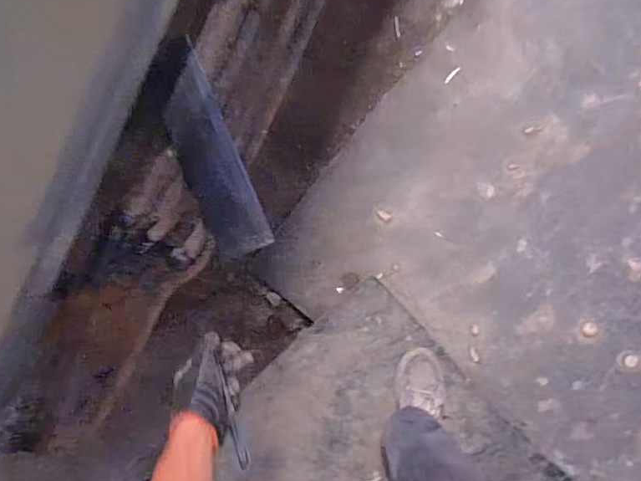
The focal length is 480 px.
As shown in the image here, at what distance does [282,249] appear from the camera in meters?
1.187

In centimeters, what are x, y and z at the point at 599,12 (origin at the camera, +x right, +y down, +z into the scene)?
(62.9, -51.8, 117.9)

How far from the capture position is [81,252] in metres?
0.623

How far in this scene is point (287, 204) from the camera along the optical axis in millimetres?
1180

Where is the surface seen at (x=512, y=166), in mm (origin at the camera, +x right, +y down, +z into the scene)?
(450, -176, 1199)

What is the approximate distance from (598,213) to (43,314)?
1178 millimetres

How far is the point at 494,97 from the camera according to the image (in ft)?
3.886

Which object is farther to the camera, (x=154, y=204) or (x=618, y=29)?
(x=618, y=29)

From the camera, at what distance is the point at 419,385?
1.162m

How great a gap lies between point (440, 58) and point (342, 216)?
43.2 cm

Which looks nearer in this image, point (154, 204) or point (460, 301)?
point (154, 204)

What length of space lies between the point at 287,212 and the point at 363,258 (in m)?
0.221

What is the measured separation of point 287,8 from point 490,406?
976 millimetres

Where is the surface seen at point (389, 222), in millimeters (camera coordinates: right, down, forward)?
(164, -42, 1193)

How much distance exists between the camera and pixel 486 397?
3.885ft

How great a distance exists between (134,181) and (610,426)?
1.155 meters

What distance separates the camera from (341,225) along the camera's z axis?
3.914 ft

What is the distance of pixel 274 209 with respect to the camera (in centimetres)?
117.2

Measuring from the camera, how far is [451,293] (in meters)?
1.196

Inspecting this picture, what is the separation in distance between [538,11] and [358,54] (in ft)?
1.365
